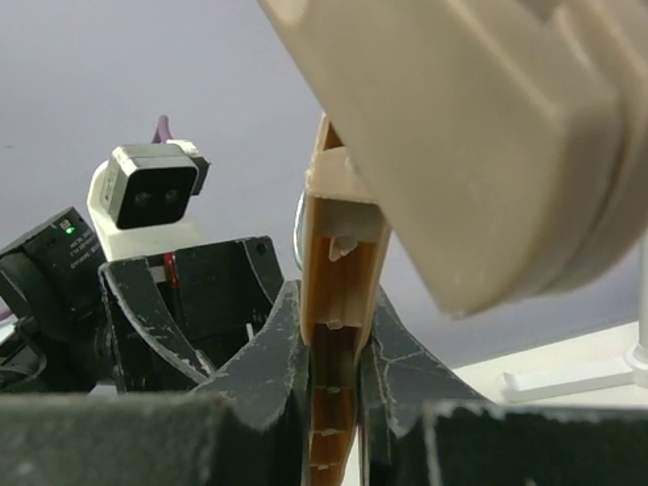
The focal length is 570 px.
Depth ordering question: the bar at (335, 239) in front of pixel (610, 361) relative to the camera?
yes
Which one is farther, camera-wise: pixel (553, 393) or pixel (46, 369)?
pixel (553, 393)
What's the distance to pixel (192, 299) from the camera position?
0.309 meters
